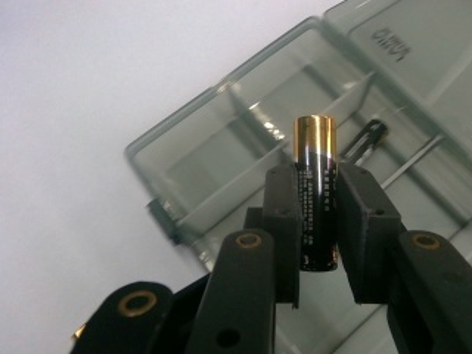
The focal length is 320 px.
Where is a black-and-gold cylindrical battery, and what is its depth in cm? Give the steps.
Position in the image: (314, 127)
Edges: (314, 115), (319, 270)
Span in the image = sqrt((319 - 314)**2 + (270 - 115)**2) = 155 px
True span ~ 4.8 cm
Depth = focal length * true span / span in the image = 320 * 4.8 / 155 = 9.9 cm
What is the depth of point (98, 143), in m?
0.207
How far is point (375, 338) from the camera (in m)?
0.171
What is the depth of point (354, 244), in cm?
8.0
